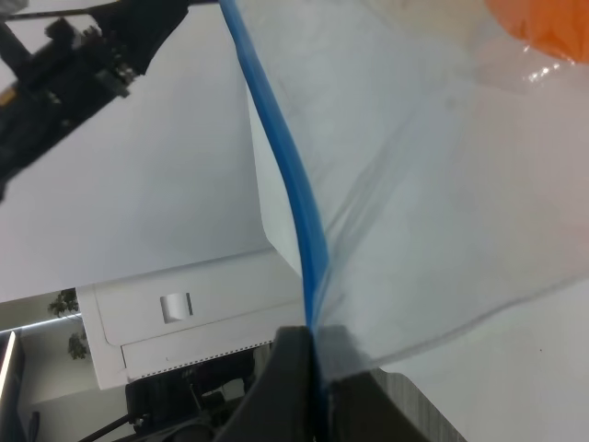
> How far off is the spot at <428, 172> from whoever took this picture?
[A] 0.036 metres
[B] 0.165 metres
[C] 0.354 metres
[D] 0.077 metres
[C]
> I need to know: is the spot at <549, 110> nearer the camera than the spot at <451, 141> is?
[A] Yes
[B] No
[A]
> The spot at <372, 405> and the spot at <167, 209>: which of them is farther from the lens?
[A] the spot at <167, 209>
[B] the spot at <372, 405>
[A]
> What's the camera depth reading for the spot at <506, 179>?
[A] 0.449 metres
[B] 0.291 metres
[B]
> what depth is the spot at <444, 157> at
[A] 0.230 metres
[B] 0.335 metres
[B]
